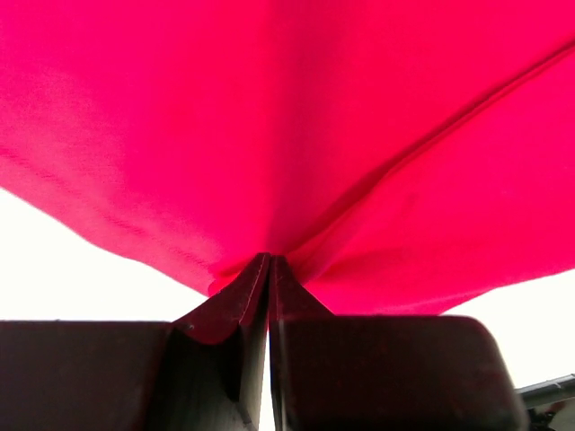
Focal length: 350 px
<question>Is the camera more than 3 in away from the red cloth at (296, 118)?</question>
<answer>yes</answer>
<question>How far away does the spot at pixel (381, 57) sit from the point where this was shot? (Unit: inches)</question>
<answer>approximately 4.1 in</answer>
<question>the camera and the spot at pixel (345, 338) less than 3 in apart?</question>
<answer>yes</answer>
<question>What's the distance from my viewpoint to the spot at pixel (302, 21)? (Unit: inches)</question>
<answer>approximately 3.9 in</answer>
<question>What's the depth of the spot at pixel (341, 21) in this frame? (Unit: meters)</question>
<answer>approximately 0.098 m</answer>
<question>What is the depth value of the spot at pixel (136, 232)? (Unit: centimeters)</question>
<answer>approximately 17.1 cm</answer>
